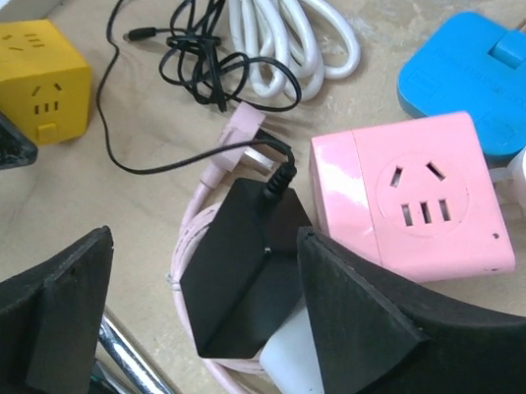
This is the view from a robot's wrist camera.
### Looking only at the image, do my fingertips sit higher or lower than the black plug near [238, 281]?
The fingertips are higher in the image.

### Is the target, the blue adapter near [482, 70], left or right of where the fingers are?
Right, as far as I can tell.

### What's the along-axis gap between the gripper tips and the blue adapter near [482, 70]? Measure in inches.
Looks like 3.2 inches.

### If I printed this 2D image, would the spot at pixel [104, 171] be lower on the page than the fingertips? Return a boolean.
False.

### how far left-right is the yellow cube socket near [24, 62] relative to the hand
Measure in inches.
Roughly 4.2 inches left for the yellow cube socket near [24, 62].

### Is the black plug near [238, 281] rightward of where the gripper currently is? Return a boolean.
true

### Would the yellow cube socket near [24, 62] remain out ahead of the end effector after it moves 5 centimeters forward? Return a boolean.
true

